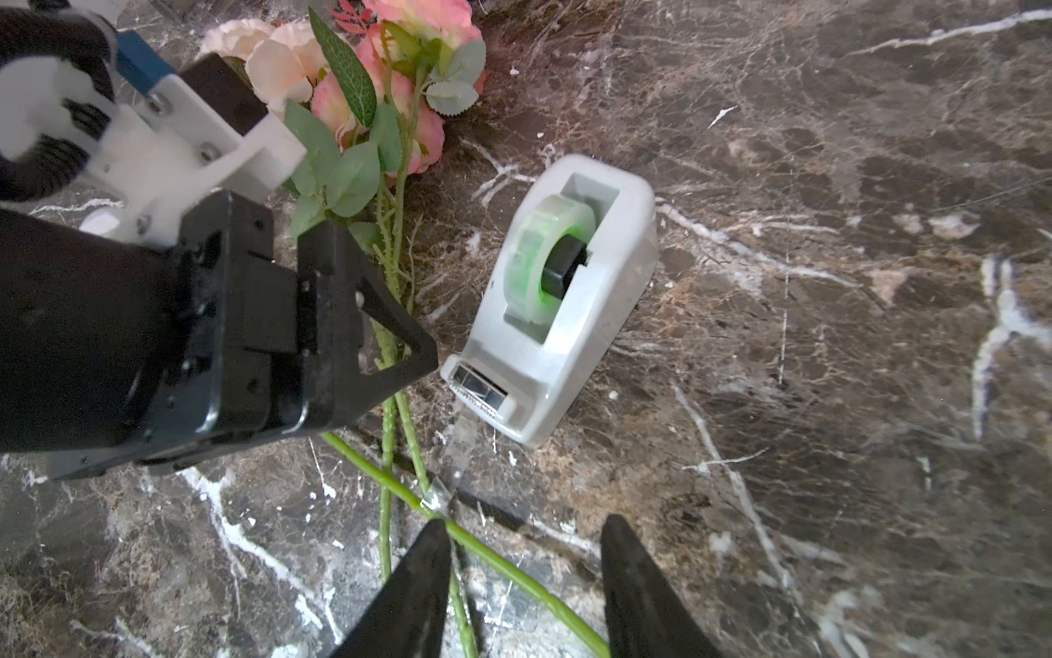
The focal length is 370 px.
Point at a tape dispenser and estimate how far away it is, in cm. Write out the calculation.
Position in the image: (569, 295)
Opposite edges: (480, 417), (627, 172)
Size in pixels = sqrt((627 - 480)^2 + (417 - 172)^2) = 286 px
Physical size ≈ 11.1 cm
Depth = focal length * physical size / size in pixels = 370 * 11.1 / 286 = 14.4 cm
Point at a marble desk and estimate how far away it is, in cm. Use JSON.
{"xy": [854, 284], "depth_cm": 16.1}
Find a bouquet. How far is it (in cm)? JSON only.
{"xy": [364, 85], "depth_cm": 19.6}
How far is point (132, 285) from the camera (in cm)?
9.8
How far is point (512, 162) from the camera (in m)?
0.230
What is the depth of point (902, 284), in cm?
15.7
